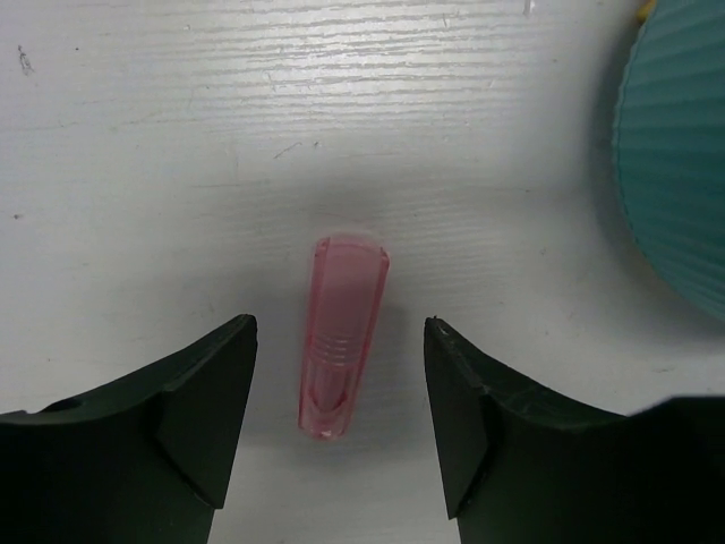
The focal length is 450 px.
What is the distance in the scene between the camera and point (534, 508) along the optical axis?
6.1cm

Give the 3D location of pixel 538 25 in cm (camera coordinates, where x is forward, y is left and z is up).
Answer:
(14.8, -6.2, 8.4)

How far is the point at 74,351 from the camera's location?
17.6 centimetres

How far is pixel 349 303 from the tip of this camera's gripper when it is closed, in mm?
17

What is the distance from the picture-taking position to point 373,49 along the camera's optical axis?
0.15 metres

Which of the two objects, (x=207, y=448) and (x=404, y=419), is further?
(x=404, y=419)

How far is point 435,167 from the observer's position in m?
0.16

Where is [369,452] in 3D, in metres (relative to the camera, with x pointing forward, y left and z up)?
(0.196, -0.007, -0.078)

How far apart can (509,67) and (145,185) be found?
13.4 cm

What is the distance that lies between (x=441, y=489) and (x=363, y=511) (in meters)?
0.04

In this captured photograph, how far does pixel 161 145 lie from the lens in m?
0.15

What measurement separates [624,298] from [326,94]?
0.14 m

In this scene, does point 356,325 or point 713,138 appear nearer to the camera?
point 713,138

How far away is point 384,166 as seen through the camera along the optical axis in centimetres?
15.9

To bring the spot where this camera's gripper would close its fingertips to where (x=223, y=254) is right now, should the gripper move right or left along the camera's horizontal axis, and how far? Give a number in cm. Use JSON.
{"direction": "left", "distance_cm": 4.3}

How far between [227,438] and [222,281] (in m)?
0.07

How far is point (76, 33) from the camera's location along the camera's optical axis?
0.14 meters

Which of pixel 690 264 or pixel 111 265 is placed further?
pixel 111 265

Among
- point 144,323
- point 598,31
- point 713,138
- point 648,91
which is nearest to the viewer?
point 713,138

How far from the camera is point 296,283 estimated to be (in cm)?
17.1

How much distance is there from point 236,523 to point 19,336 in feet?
0.40

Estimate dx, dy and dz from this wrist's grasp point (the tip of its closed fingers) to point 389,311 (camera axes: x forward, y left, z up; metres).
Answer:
(0.026, -0.019, 0.003)

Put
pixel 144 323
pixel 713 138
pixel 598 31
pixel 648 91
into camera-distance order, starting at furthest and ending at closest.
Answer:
pixel 144 323
pixel 598 31
pixel 648 91
pixel 713 138

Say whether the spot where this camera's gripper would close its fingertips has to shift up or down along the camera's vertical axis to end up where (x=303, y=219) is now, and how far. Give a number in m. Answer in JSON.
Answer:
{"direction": "up", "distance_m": 0.038}

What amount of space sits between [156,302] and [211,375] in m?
0.08

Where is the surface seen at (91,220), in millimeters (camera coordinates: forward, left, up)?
(161, 96, 20)

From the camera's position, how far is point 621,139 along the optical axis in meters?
0.14
